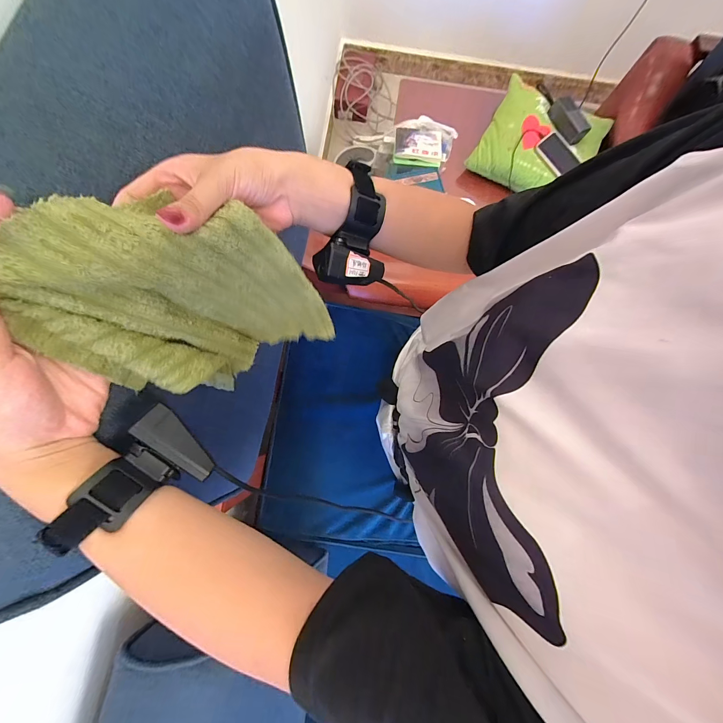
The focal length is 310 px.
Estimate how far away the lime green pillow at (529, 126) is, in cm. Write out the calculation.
Edges: (499, 105), (597, 154)
Actual size ≈ 33.5 cm
Size in pixels = √((597 - 499)² + (154 - 105)²) = 110 px
Depth = focal length × actual size / size in pixels = 310 × 33.5 / 110 = 94.4 cm
